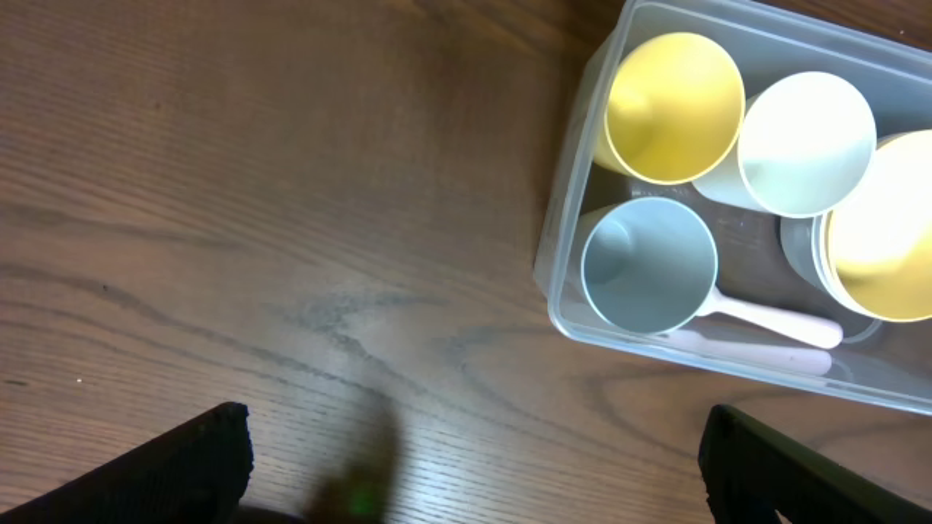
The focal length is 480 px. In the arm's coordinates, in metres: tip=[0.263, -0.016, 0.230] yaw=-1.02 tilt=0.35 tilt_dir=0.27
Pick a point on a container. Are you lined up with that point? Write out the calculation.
Container: pixel (781, 44)
Going straight down, the gripper lands at: (433, 269)
Offset right in the picture ≈ 0.182 m
Offset up in the picture ≈ 0.131 m
Picture right, in the arm's axes = (cos(yaw), sin(yaw)) = (cos(-1.02), sin(-1.02)) = (0.523, -0.852)
Picture up, in the arm's axes = (-sin(yaw), cos(yaw)) = (0.852, 0.523)
Move = offset right × picture right + offset up × picture up = 0.182 × (0.523, -0.852) + 0.131 × (0.852, 0.523) = (0.207, -0.087) m
New position = tip + move = (0.263, -0.016) + (0.207, -0.087) = (0.470, -0.103) m
Length of the move = √(0.207² + (-0.087)²) = 0.225 m
Lined up (within 0.02 m)? 0.225 ≥ 0.02, so no
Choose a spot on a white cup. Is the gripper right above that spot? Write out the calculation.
White cup: pixel (791, 169)
Going straight down, the gripper lands at: (433, 269)
Offset right in the picture ≈ 0.203 m
Offset up in the picture ≈ 0.067 m
Picture right, in the arm's axes = (cos(yaw), sin(yaw)) = (cos(-1.02), sin(-1.02)) = (0.523, -0.852)
Picture up, in the arm's axes = (-sin(yaw), cos(yaw)) = (0.852, 0.523)
Move = offset right × picture right + offset up × picture up = 0.203 × (0.523, -0.852) + 0.067 × (0.852, 0.523) = (0.163, -0.138) m
New position = tip + move = (0.263, -0.016) + (0.163, -0.138) = (0.426, -0.154) m
Length of the move = √(0.163² + (-0.138)²) = 0.214 m
Lined up (within 0.02 m)? 0.214 ≥ 0.02, so no
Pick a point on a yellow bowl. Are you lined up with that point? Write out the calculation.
Yellow bowl: pixel (878, 240)
Going straight down, the gripper lands at: (433, 269)
Offset right in the picture ≈ 0.315 m
Offset up in the picture ≈ 0.022 m
Picture right, in the arm's axes = (cos(yaw), sin(yaw)) = (cos(-1.02), sin(-1.02)) = (0.523, -0.852)
Picture up, in the arm's axes = (-sin(yaw), cos(yaw)) = (0.852, 0.523)
Move = offset right × picture right + offset up × picture up = 0.315 × (0.523, -0.852) + 0.022 × (0.852, 0.523) = (0.183, -0.257) m
New position = tip + move = (0.263, -0.016) + (0.183, -0.257) = (0.446, -0.273) m
Length of the move = √(0.183² + (-0.257)²) = 0.315 m
Lined up (within 0.02 m)? 0.315 ≥ 0.02, so no
